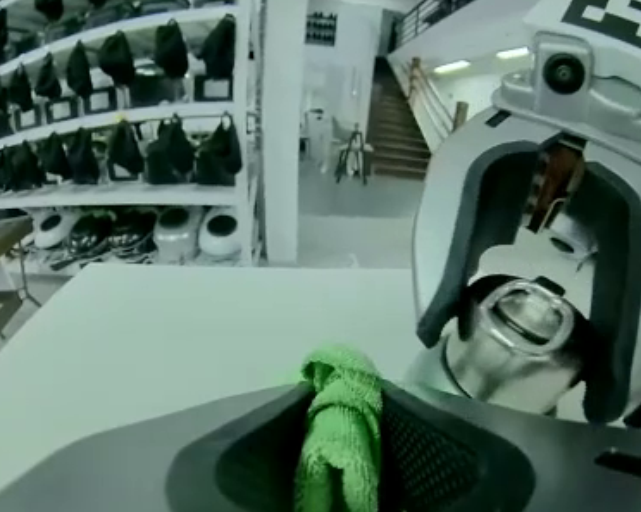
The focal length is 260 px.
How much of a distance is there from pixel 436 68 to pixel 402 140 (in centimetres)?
229.2

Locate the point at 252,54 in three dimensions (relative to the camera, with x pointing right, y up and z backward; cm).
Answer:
(-42.3, 119.7, -131.0)

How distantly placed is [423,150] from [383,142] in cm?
72.2

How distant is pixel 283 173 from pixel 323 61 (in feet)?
19.049

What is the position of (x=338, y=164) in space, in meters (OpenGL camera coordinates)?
(0.224, 1.173, -3.228)

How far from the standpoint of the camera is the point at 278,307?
0.283 m

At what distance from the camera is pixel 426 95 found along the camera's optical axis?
4.228 metres

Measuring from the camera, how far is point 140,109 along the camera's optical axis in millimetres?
994

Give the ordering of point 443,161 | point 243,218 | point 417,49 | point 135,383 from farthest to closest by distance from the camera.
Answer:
point 417,49, point 243,218, point 135,383, point 443,161

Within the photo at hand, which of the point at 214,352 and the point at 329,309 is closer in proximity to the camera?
the point at 214,352

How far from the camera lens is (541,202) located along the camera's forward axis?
0.114m

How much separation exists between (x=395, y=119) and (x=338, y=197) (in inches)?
105.74

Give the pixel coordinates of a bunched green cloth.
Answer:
(338, 469)

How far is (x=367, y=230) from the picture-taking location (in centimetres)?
204.4

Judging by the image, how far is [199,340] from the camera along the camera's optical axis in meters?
0.233

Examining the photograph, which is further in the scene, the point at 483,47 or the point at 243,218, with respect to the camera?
the point at 483,47

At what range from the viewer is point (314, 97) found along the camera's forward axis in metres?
5.992

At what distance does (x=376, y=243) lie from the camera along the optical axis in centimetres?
213.0
